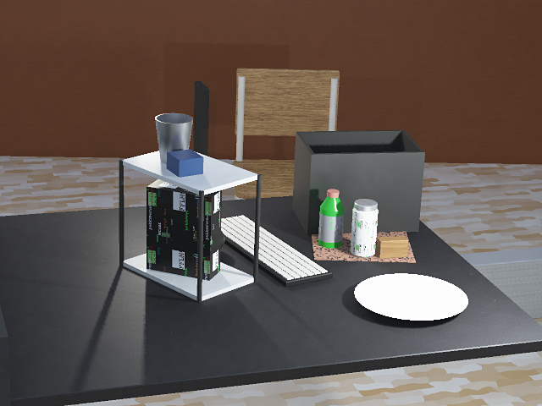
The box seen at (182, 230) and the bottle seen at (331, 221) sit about 43cm from each other.
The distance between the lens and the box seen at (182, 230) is 296cm.
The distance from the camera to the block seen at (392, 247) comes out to 316cm.
